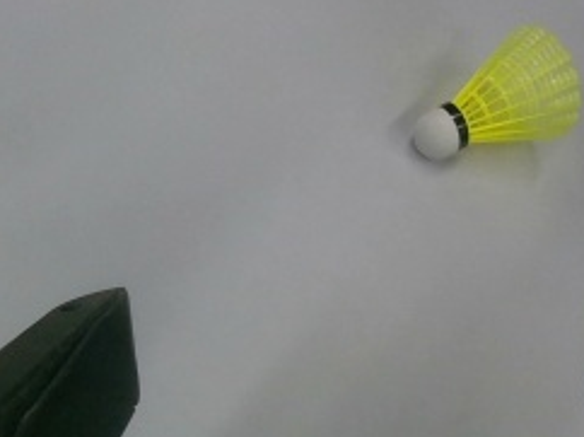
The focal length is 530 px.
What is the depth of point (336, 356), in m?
0.239
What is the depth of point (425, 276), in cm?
26.6
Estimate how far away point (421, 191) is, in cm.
28.4
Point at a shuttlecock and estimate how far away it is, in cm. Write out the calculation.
Position in the image: (505, 92)
Edges: (471, 75), (530, 139)
Size in the image = √((530 − 471)² + (139 − 75)²) = 87 px
Actual size ≈ 4.7 cm
Distance from the camera = focal length × actual size / size in the image = 530 × 4.7 / 87 = 28.6 cm
